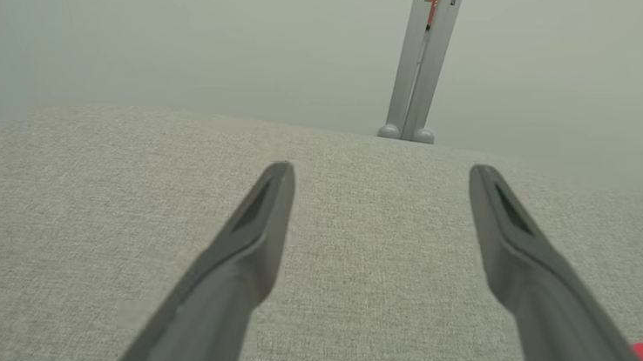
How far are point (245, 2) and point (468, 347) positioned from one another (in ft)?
1.991

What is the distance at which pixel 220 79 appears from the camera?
733mm

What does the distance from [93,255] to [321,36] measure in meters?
0.527

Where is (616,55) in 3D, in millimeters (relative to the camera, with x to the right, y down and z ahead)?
(523, -222, 681)

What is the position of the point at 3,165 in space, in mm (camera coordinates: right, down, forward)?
(-230, -11, 330)

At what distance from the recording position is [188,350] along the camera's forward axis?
0.217ft

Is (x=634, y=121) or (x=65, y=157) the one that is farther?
(x=634, y=121)

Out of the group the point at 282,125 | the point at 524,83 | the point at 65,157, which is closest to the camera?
the point at 65,157

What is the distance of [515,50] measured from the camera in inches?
26.99

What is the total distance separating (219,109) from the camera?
0.762m

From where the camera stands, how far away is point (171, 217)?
29.2cm

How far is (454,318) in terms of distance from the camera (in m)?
0.242

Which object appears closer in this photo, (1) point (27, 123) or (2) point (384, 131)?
(1) point (27, 123)

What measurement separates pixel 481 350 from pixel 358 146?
0.762 feet

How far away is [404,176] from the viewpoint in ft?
1.214

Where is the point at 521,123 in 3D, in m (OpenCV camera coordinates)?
(0.377, -0.109, 0.756)

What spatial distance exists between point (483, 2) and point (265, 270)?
69.8cm

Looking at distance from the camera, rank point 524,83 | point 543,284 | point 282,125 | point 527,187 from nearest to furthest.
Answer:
point 543,284, point 527,187, point 282,125, point 524,83

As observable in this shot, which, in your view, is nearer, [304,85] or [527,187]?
[527,187]

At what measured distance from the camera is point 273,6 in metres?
0.667

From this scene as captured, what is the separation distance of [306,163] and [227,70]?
1.376 ft

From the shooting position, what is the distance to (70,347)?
214 millimetres

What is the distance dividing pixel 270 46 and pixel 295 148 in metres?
0.368
